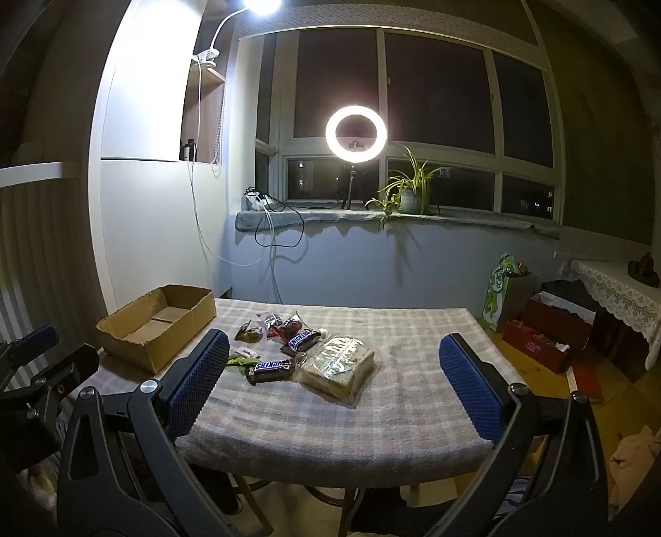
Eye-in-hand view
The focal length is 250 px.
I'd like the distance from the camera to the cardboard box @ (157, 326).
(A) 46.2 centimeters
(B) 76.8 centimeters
A

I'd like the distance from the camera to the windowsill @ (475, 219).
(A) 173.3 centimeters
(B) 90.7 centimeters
B

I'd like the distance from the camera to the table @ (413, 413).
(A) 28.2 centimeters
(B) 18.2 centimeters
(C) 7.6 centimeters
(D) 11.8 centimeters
A

